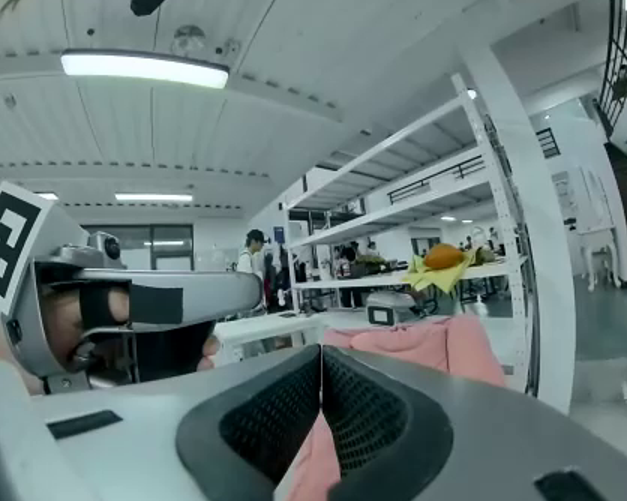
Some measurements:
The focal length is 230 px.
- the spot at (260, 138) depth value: 261.6 centimetres.
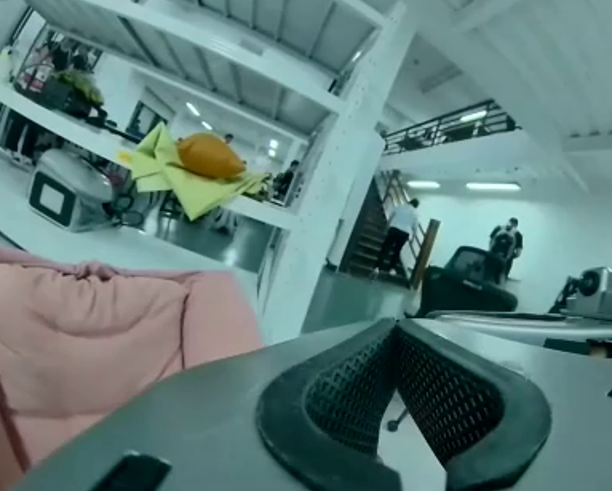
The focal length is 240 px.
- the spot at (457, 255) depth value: 109.8 centimetres.
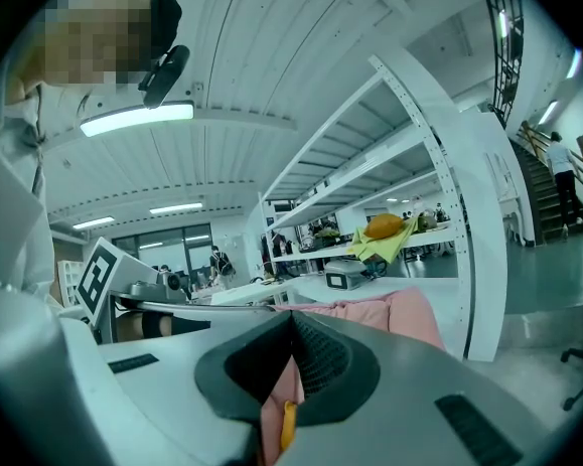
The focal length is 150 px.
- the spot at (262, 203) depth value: 203.9 centimetres.
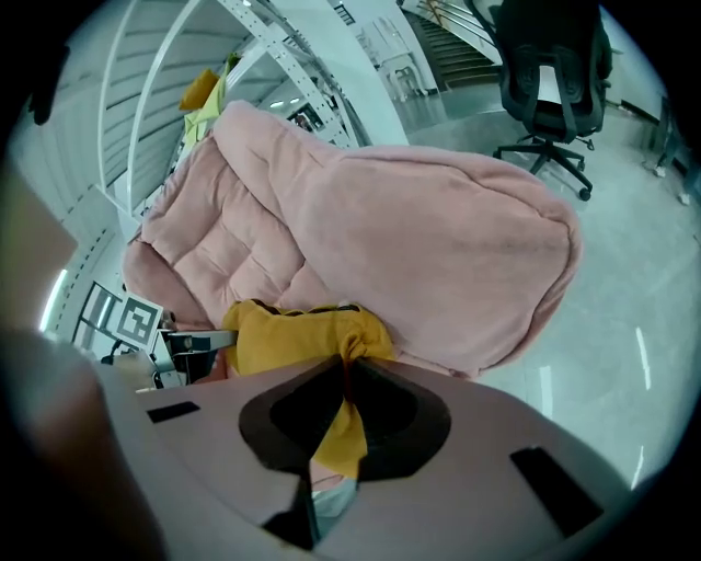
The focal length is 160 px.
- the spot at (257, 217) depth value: 35.9 centimetres.
